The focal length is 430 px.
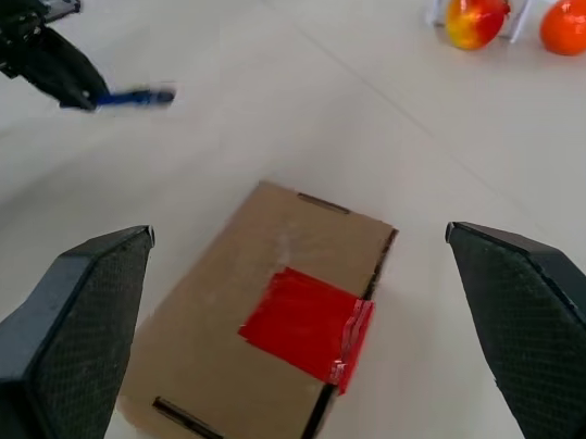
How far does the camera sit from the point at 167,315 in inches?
8.14

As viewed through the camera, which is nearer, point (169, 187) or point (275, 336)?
point (275, 336)

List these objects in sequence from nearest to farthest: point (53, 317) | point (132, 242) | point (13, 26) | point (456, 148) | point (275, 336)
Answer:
1. point (53, 317)
2. point (132, 242)
3. point (275, 336)
4. point (13, 26)
5. point (456, 148)

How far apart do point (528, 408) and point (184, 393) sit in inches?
5.60

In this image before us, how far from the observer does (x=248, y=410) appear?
0.175 metres

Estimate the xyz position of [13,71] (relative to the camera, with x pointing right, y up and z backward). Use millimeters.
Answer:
(-212, 113, -312)

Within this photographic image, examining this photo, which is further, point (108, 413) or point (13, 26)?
point (13, 26)

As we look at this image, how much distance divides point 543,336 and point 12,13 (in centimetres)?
35.7

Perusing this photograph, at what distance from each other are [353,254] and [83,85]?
0.815 feet

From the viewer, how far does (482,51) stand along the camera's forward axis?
526 mm

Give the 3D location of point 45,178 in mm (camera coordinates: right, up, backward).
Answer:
(-209, 34, -351)

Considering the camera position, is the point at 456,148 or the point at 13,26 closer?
the point at 13,26

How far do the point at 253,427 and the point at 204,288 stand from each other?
2.86 inches

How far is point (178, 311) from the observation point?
208mm

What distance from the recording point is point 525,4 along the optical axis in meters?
0.501

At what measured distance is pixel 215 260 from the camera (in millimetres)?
230

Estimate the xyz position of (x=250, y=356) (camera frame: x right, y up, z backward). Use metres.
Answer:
(-0.019, -0.061, -0.191)

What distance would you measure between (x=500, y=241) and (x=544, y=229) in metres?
0.282

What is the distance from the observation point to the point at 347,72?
19.15 inches

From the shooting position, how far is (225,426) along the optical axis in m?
0.171

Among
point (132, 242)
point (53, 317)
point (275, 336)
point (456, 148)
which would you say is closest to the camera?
point (53, 317)

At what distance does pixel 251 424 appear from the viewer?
171 millimetres

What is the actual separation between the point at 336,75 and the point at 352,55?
54mm
